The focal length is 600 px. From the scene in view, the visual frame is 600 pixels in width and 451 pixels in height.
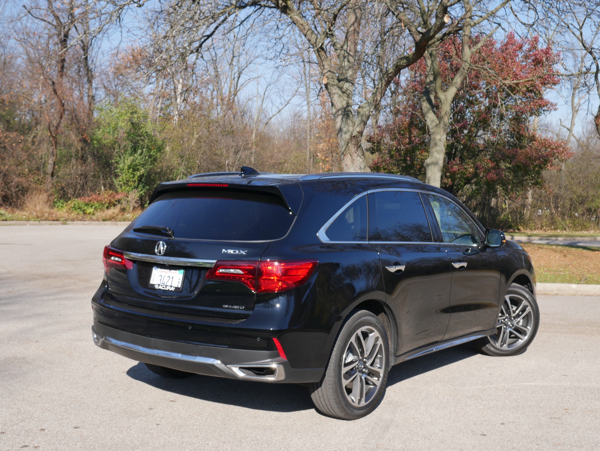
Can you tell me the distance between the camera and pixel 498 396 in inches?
201

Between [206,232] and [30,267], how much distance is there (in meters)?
9.18

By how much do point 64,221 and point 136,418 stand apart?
22807 millimetres

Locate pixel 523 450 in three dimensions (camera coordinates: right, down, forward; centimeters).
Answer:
(147, 147, 396)

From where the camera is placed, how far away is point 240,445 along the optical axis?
3.92 meters

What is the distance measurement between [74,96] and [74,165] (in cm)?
356

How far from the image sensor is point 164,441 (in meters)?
3.95

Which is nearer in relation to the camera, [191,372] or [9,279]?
[191,372]

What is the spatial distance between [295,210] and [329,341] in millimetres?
953

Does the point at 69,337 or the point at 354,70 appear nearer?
the point at 69,337

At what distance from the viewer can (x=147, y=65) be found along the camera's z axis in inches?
550

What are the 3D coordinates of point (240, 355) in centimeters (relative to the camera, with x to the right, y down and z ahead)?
(-39, 85, 396)

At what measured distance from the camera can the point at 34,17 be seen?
10.9m

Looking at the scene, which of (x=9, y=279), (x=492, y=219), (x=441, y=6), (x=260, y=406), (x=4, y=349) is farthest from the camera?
(x=492, y=219)

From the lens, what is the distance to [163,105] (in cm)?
3503

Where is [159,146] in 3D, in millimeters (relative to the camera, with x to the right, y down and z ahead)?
(-6993, -3932, 30047)

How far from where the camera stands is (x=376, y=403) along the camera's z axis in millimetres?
4695

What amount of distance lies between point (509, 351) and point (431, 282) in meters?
1.95

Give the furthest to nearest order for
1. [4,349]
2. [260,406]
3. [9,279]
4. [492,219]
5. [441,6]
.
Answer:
1. [492,219]
2. [441,6]
3. [9,279]
4. [4,349]
5. [260,406]

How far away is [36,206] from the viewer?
2656cm

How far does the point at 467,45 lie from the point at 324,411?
15959 mm

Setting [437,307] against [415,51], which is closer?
[437,307]

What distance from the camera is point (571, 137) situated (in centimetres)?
4750
